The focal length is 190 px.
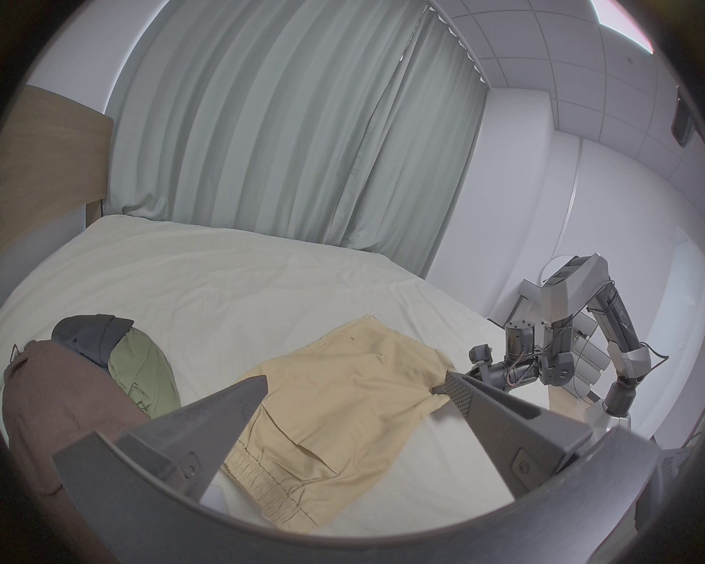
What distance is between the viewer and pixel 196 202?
2.565 ft

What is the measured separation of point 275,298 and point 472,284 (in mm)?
2069

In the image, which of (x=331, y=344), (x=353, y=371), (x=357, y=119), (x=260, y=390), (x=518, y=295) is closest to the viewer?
(x=260, y=390)

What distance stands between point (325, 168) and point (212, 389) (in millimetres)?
1238

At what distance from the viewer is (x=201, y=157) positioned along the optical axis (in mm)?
685

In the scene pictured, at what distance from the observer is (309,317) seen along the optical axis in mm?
458

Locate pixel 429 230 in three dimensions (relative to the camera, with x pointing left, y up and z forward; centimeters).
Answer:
(-79.9, 53.9, 186.6)

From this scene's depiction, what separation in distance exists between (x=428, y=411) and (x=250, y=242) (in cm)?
93.1

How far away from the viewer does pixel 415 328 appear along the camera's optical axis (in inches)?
22.69

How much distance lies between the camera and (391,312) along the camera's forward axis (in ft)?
2.097

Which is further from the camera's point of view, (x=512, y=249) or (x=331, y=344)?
(x=512, y=249)

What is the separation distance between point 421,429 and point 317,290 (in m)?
0.470

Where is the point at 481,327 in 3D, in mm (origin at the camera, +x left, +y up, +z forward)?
(-634, -219, 809)

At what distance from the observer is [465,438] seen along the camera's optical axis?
25.0cm

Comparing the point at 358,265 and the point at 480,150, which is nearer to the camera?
the point at 358,265

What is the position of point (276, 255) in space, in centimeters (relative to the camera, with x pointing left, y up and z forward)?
(32.9, 11.8, 79.4)

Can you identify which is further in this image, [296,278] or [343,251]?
[343,251]

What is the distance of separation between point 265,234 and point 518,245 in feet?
7.669

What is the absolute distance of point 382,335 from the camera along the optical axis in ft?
1.501

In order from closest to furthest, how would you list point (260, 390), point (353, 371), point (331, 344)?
1. point (260, 390)
2. point (353, 371)
3. point (331, 344)

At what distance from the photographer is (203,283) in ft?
1.333

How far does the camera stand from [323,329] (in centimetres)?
43.2

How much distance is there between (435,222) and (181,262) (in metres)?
2.050
